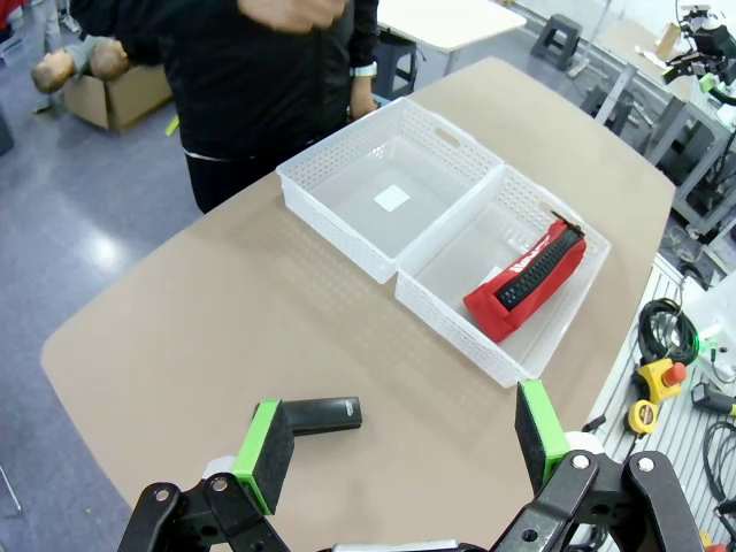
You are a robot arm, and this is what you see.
measured distance the spot at (668, 50) to the small white sticker at (391, 198) = 2569 millimeters
far object the small white sticker at (391, 198) vs the spot at (626, 181) = The spot at (626, 181)
range to the spot at (599, 32) = 2946 millimeters
the spot at (599, 32) to the spot at (712, 240) dist = 2222 millimeters
the spot at (712, 240) depth (from camera) = 2051 millimeters
